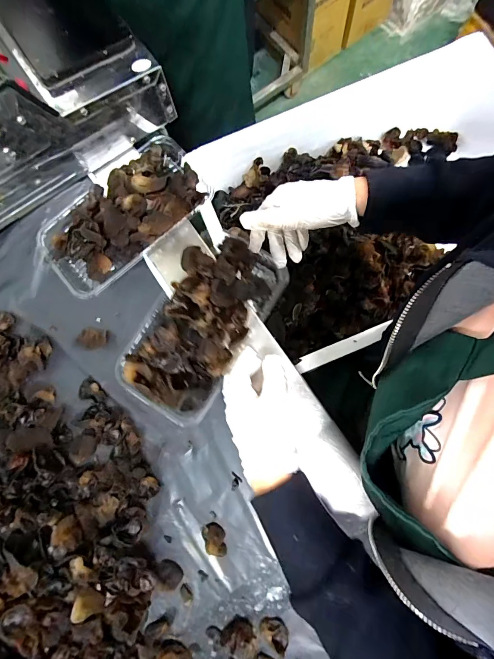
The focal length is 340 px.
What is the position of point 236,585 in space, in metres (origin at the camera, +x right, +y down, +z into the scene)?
(-0.013, 0.296, 0.399)

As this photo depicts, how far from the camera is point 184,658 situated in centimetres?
37.9

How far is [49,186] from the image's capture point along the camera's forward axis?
0.487 metres

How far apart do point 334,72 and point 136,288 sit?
4.742ft

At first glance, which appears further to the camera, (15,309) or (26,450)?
(15,309)

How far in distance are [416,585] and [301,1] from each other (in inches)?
60.29

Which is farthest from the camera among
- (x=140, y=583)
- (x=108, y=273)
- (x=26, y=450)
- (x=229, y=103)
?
(x=229, y=103)

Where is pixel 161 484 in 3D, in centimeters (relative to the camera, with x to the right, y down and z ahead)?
(-10.5, 19.1, 42.3)

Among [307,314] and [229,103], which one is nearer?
[307,314]

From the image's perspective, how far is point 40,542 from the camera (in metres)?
0.389

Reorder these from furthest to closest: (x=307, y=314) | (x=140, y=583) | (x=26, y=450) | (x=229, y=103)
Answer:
(x=229, y=103) → (x=307, y=314) → (x=26, y=450) → (x=140, y=583)

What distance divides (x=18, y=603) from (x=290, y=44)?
1.732 metres

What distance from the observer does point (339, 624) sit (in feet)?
0.888

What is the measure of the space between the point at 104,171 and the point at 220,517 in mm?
502

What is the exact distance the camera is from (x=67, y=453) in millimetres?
434

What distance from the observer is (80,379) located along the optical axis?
0.460 m

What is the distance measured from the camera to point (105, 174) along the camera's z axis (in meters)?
0.510

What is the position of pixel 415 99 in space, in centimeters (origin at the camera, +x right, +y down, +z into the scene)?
(31.2, -42.5, 63.7)

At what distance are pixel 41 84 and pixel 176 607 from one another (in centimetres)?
64.6

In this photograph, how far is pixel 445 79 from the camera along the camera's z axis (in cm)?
60.5

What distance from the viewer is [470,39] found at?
567 millimetres

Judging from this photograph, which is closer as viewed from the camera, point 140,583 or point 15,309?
point 140,583

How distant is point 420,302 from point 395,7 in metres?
1.713
